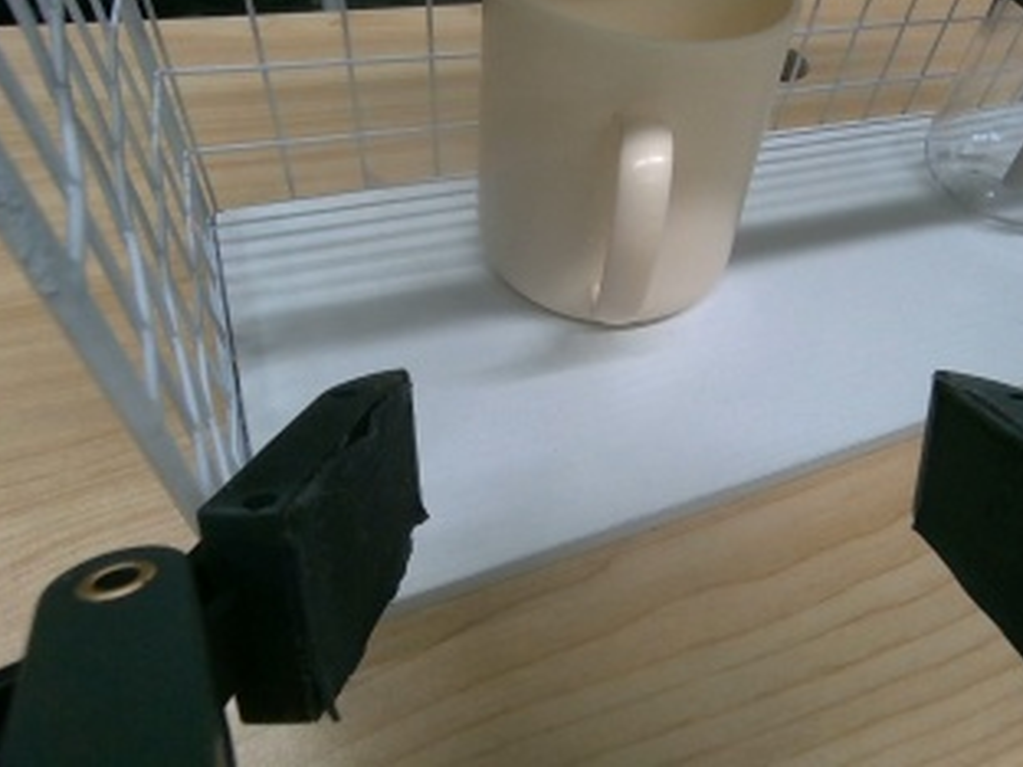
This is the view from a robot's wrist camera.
What does the mug handle at column 647, row 139 measure across (mm)?
approx. 12 millimetres
Find the real distance, not the image one, between the mug handle at column 647, row 139 and the cream ceramic cup at column 634, row 67. (Unit: mm)
approx. 21 millimetres
How long is the mug handle at column 647, row 139 in reality (mm)?
approx. 49 millimetres
